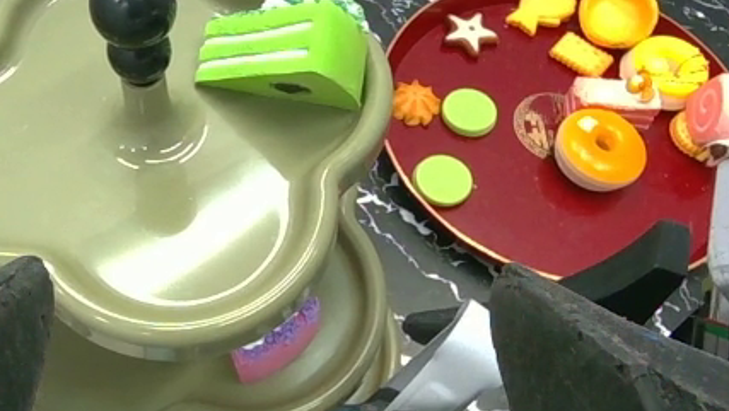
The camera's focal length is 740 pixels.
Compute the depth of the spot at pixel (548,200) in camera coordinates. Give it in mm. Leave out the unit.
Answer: 589
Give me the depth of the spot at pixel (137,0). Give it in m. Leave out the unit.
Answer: 0.235
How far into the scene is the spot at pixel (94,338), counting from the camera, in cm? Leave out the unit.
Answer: 24.1
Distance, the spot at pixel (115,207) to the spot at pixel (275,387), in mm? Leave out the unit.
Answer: 130
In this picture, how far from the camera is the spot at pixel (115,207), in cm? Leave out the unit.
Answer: 27.5
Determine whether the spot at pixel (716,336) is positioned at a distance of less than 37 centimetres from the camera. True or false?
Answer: True
